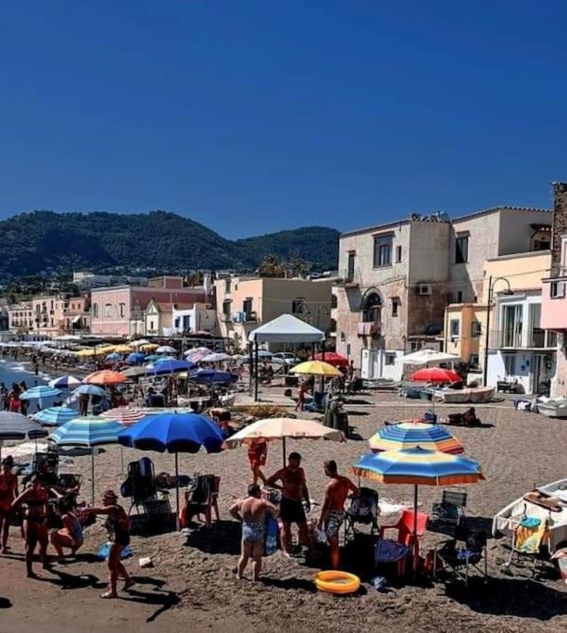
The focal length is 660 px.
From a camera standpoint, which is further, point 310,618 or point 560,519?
point 560,519

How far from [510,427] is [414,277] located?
76.1 ft

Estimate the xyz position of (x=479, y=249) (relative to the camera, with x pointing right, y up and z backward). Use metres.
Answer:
(12.65, 4.31, -42.38)

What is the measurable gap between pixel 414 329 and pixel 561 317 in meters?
16.2

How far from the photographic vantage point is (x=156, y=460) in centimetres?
1695

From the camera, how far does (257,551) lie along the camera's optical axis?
28.4 ft

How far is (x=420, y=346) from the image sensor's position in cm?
4262

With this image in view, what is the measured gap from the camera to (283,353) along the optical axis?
5266 centimetres

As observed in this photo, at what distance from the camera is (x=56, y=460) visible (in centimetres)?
1358

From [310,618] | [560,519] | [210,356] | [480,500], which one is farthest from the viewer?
[210,356]

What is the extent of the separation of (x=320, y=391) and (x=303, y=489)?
17575 mm

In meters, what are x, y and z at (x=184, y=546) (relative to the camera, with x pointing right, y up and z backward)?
(-1.52, -3.53, -10.09)

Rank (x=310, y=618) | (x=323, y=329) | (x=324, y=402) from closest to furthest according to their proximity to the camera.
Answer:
(x=310, y=618), (x=324, y=402), (x=323, y=329)

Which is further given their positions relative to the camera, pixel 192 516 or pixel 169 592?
pixel 192 516

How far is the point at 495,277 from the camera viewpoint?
39469 mm

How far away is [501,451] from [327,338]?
40.4m

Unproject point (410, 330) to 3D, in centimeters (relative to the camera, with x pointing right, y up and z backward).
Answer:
(856, -93, -4412)

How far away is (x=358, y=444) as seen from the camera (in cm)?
1888

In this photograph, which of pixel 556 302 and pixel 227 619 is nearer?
pixel 227 619

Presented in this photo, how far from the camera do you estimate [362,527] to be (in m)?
10.8

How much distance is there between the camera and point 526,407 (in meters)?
26.5

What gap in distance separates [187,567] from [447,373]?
15.6 metres

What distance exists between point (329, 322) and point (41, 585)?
5452 centimetres
